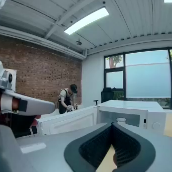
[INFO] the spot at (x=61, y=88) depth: 123.9 inches.
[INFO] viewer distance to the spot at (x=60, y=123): 13.8 inches.
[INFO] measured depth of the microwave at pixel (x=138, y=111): 12.9 inches.
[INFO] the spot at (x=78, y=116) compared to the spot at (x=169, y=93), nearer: The spot at (x=78, y=116).
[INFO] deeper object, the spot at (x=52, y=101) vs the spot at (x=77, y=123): The spot at (x=52, y=101).
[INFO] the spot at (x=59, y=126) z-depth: 13.4 inches.
